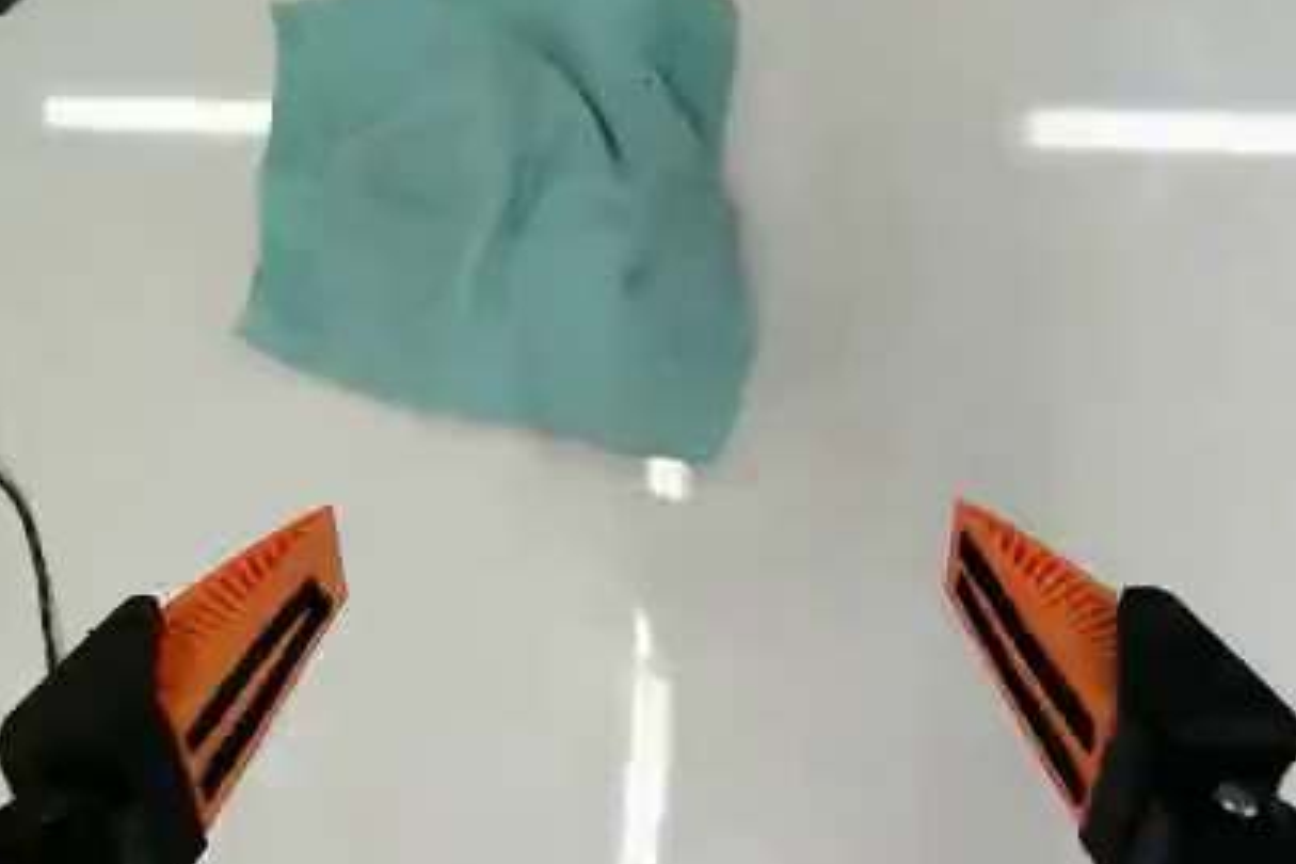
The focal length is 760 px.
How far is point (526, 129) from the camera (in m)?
0.321
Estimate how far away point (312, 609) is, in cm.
16.7
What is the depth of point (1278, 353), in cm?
31.2
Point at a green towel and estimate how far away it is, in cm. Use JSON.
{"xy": [500, 238], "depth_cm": 32.2}
